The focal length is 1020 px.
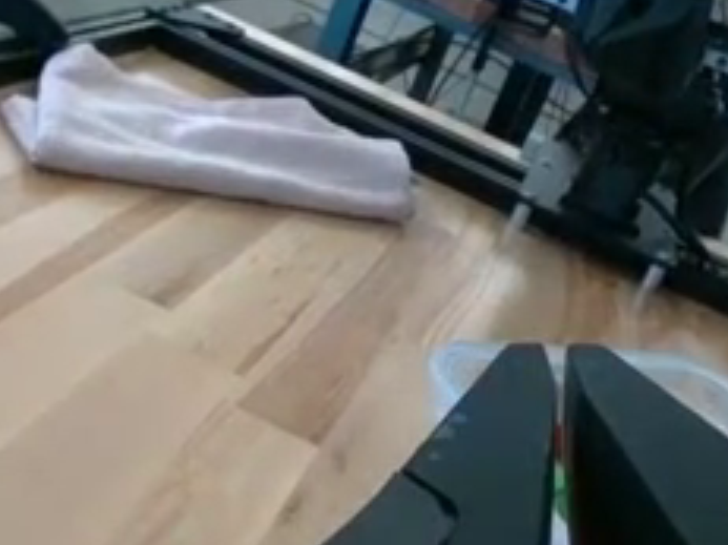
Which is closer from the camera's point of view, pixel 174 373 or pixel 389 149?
pixel 174 373

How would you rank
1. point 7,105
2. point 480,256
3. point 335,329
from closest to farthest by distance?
point 335,329 < point 7,105 < point 480,256

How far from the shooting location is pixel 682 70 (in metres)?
0.666

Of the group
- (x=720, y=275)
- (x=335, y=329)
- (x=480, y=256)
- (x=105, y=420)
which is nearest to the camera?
(x=105, y=420)

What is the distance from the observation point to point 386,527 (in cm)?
6.8

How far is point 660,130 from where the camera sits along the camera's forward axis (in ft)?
2.333

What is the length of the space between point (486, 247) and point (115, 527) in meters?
0.379

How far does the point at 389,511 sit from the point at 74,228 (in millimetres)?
460

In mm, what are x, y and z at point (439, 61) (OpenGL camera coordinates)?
(200, 549, -2621)

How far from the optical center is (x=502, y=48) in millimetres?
1737

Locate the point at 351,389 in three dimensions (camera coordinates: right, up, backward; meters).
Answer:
(-0.004, -0.052, -0.470)

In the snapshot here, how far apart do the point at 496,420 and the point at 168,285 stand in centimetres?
42.0

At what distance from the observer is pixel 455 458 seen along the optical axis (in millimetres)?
78

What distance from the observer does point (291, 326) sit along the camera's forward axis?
50.0 cm

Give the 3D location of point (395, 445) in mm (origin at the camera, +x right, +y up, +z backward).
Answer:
(15, -74, -442)

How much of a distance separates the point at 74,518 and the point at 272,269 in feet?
0.704

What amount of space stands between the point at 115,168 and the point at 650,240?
0.394 m

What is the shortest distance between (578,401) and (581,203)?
682mm

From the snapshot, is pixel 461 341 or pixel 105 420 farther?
pixel 461 341

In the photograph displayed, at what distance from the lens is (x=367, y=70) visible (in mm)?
2097

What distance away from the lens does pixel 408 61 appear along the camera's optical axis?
2.602 metres

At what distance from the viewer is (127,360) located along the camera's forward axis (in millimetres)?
431

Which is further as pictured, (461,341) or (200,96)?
(200,96)
